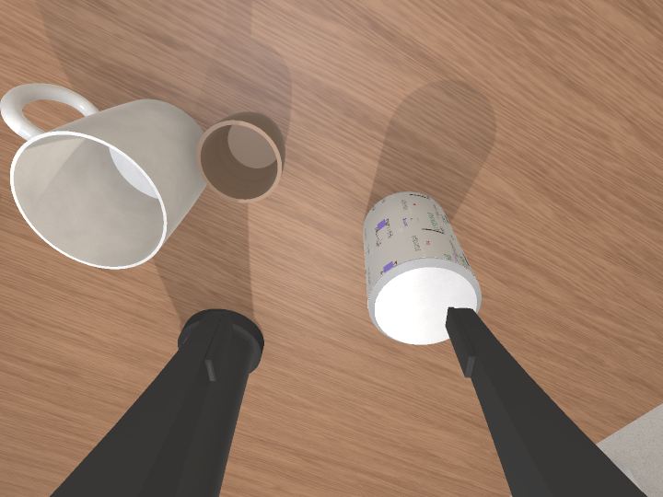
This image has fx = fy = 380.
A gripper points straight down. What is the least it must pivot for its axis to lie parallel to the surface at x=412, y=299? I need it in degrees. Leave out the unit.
90
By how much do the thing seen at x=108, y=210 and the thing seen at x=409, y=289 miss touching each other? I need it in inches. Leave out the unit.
5
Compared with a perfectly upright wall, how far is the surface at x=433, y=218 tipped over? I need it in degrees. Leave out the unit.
0
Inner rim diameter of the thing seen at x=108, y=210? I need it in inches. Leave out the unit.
3
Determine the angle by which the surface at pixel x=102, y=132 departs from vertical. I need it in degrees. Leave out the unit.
0
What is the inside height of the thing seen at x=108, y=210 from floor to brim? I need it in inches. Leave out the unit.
4
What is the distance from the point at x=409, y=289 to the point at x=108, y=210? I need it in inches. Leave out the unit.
9
